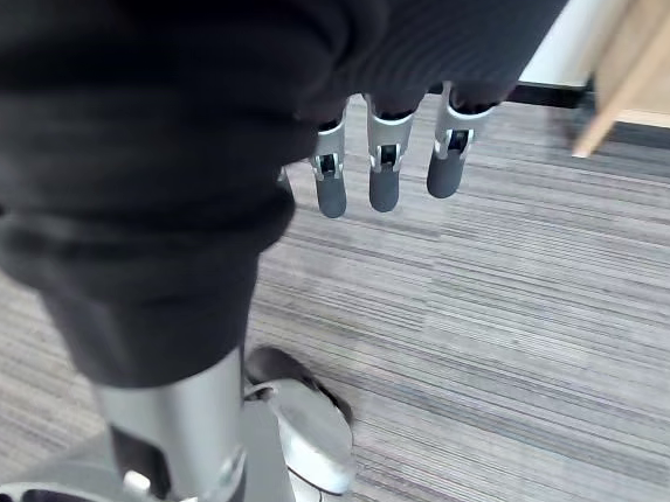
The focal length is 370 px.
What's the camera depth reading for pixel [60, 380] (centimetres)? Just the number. 56.0
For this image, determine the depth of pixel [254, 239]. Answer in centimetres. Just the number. 6.1
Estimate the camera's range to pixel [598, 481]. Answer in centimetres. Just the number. 50.2
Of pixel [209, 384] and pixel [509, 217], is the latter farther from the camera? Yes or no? yes
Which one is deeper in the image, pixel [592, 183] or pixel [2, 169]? pixel [592, 183]
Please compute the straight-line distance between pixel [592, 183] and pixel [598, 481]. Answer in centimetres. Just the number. 45.3
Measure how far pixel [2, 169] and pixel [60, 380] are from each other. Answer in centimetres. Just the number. 68.4
